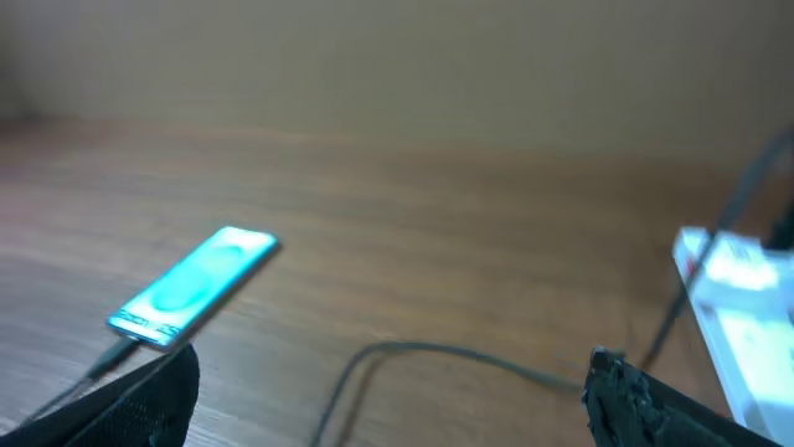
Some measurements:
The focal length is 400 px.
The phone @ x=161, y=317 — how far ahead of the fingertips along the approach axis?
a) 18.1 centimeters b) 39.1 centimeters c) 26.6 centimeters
a
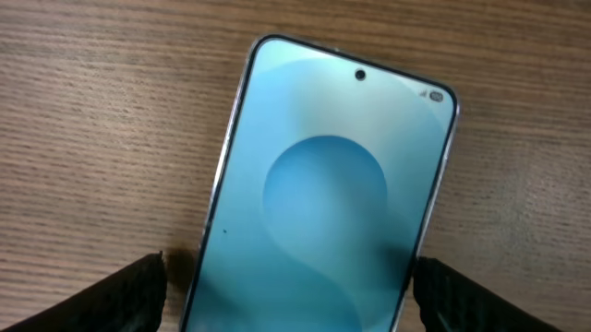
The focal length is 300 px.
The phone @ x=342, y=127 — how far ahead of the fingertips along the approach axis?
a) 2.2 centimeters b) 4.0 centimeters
a
